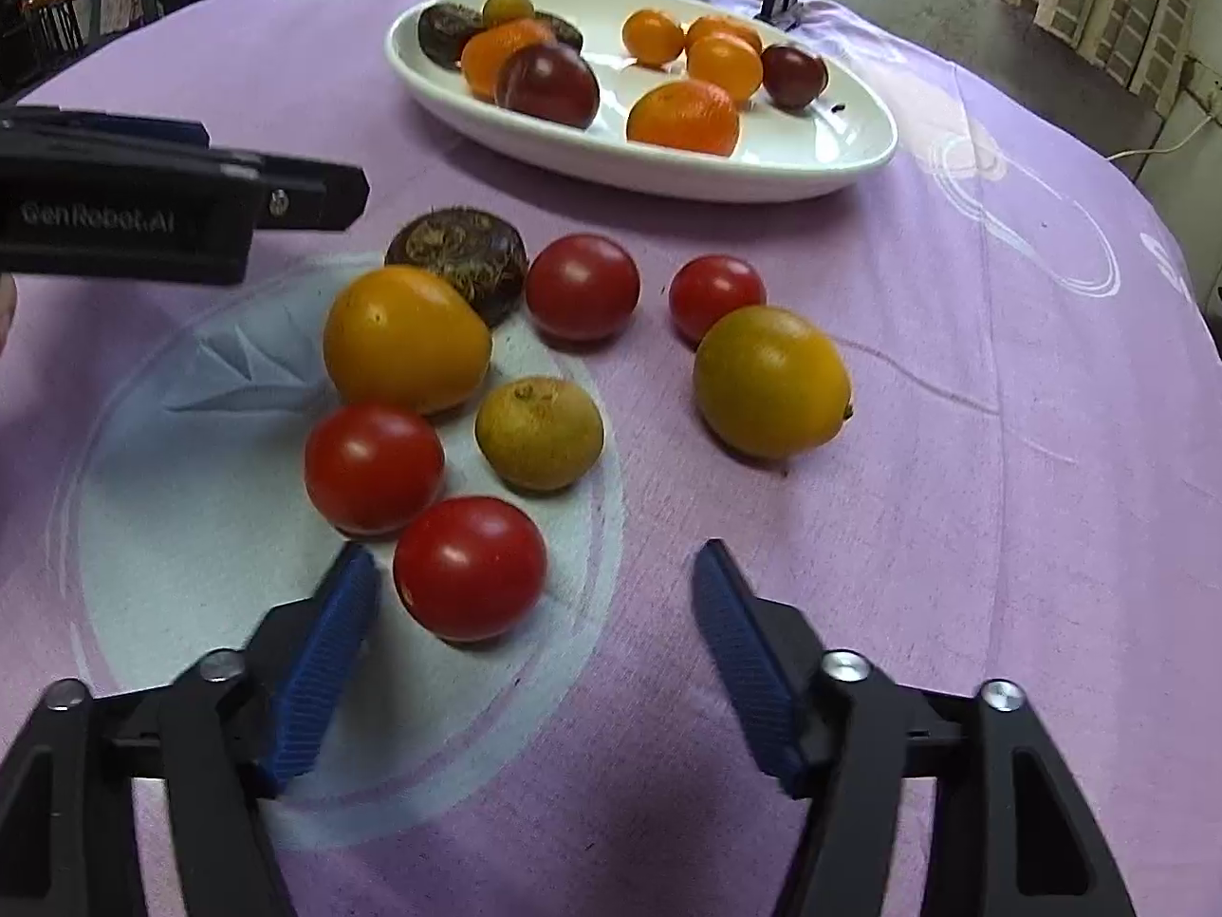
The red cherry tomato at <472, 561> has a width of 3.0 cm.
Between the red cherry tomato at <472, 561> and the orange citrus at <694, 116>, the greater distance from the camera belongs to the orange citrus.
